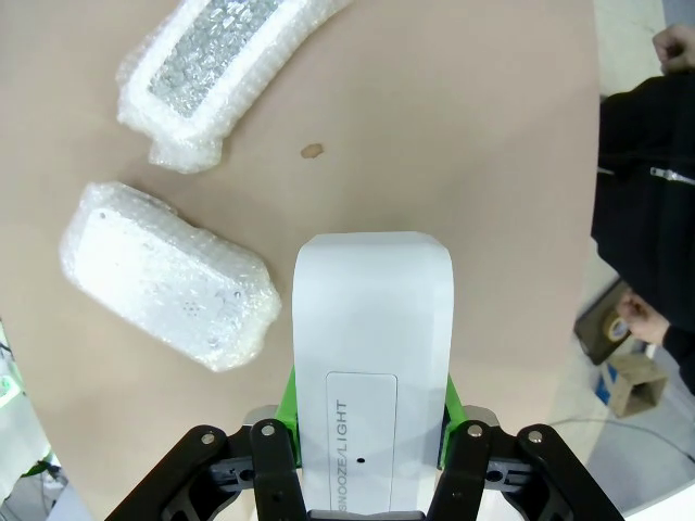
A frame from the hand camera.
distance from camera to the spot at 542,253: 12.2 inches
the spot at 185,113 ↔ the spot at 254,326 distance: 6.0 inches
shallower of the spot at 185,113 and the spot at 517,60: the spot at 185,113
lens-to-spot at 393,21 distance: 9.8 inches
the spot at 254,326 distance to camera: 10.7 inches
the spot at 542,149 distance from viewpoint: 11.1 inches
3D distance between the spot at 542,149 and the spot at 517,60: 2.9 inches
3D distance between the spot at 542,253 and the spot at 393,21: 8.8 inches
